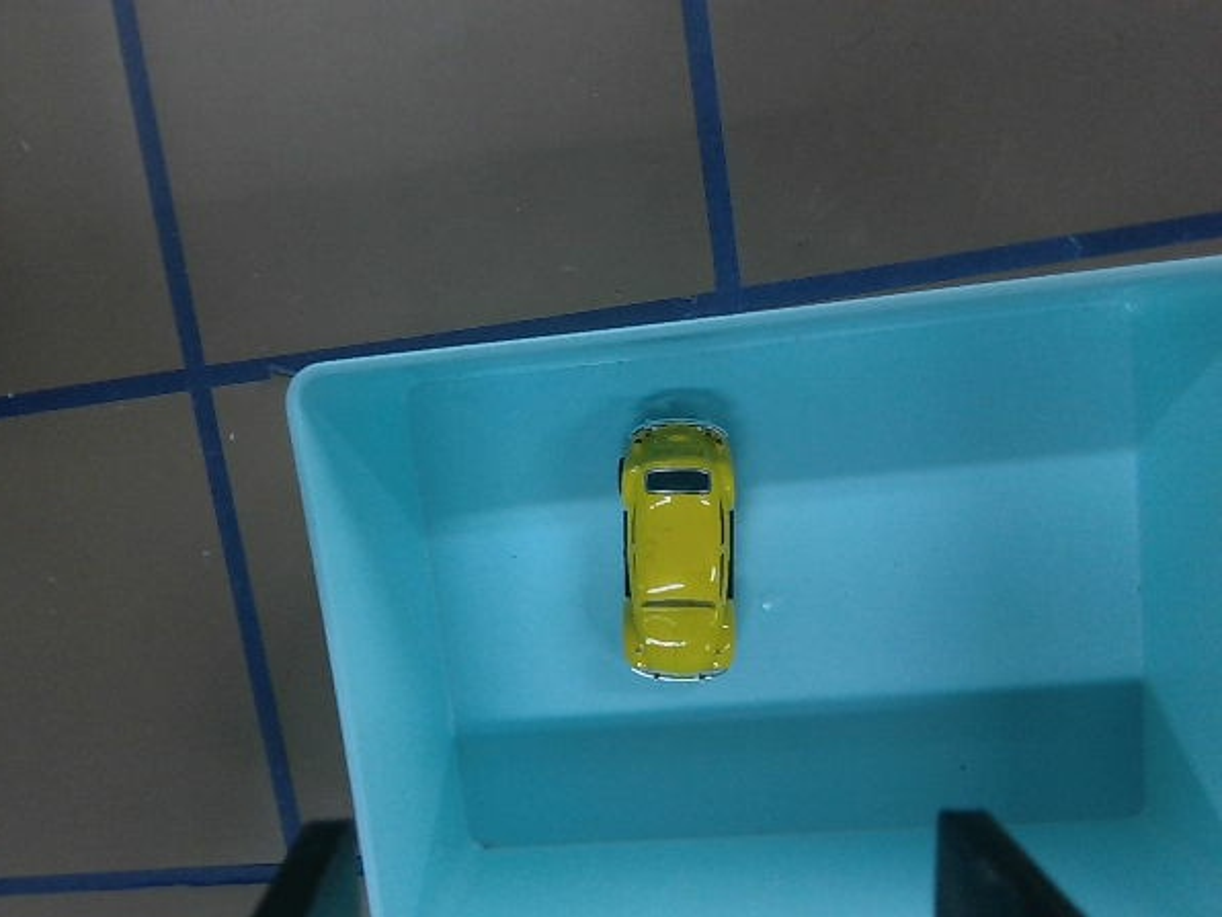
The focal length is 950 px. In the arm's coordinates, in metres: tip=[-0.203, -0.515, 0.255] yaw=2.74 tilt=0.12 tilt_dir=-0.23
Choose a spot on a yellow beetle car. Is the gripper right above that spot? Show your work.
Yellow beetle car: pixel (679, 550)
Where the gripper would land: (667, 574)
Error right in the picture ≈ 0.005 m
Error up in the picture ≈ 0.010 m
Picture right, in the arm's axes = (cos(yaw), sin(yaw)) = (cos(2.74), sin(2.74)) = (-0.920, 0.391)
Picture up, in the arm's axes = (-sin(yaw), cos(yaw)) = (-0.391, -0.920)
Move = error right × picture right + error up × picture up = 0.005 × (-0.920, 0.391) + 0.010 × (-0.391, -0.920) = (-0.009, -0.007) m
Goal = tip + move = (-0.203, -0.515) + (-0.009, -0.007) = (-0.212, -0.522) m
Length of the move = √((-0.009)² + (-0.007)²) = 0.011 m
Lined up (within 0.02 m)? 0.011 < 0.02, so yes
